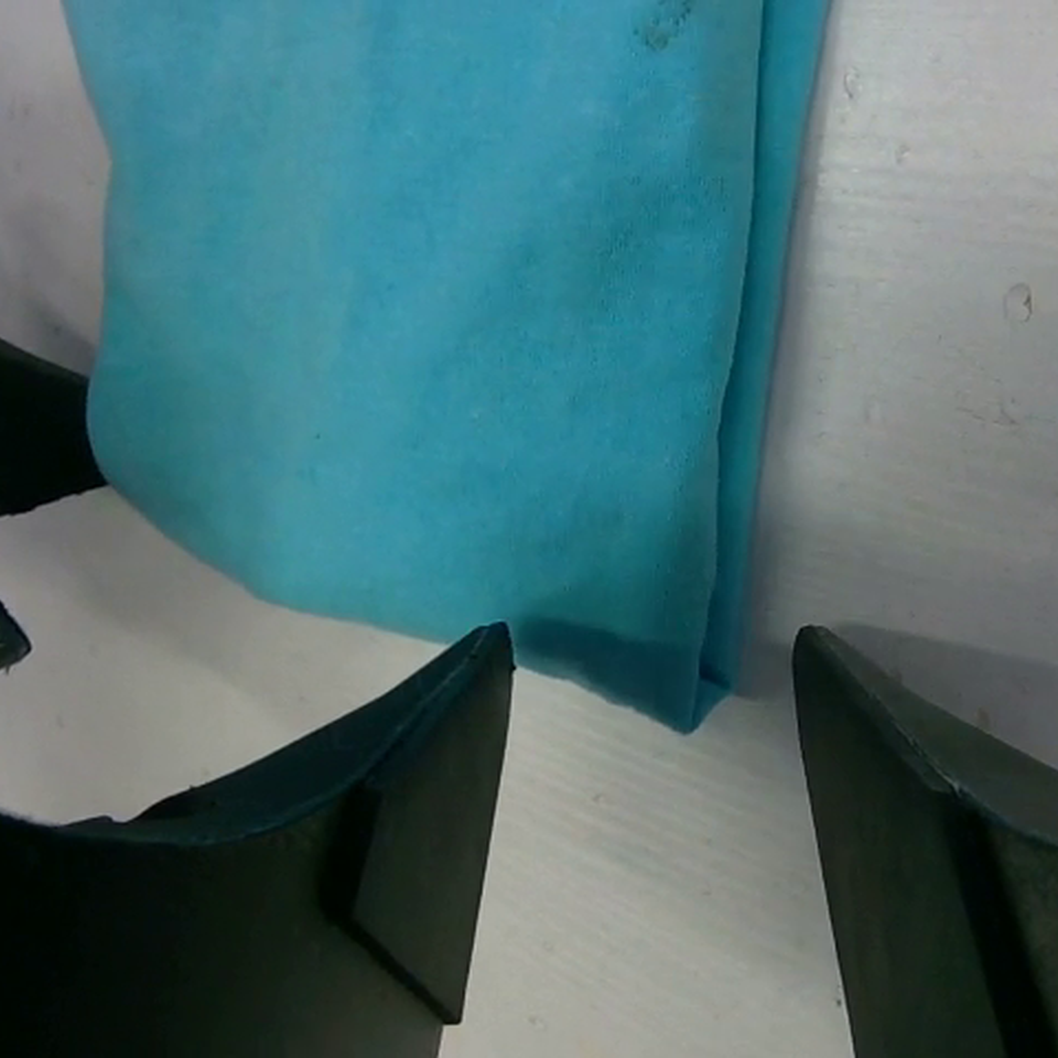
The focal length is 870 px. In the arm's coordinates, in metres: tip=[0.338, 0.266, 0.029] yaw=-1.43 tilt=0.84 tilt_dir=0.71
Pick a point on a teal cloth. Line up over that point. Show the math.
Teal cloth: pixel (444, 296)
Spot straight below the gripper: (659, 642)
Gap right in the image ≈ -0.039 m
Gap up in the image ≈ 0.059 m
Image right, in the arm's axes = (cos(yaw), sin(yaw)) = (cos(-1.43), sin(-1.43)) = (0.140, -0.990)
Image up, in the arm's axes = (-sin(yaw), cos(yaw)) = (0.990, 0.140)
Move = gap right × image right + gap up × image up = -0.039 × (0.140, -0.990) + 0.059 × (0.990, 0.140) = (0.053, 0.047) m
Goal = tip + move = (0.338, 0.266) + (0.053, 0.047) = (0.391, 0.313) m
Distance to move = √(0.053² + 0.047²) = 0.071 m
Already lined up (within 0.02 m)? 0.071 ≥ 0.02, so no
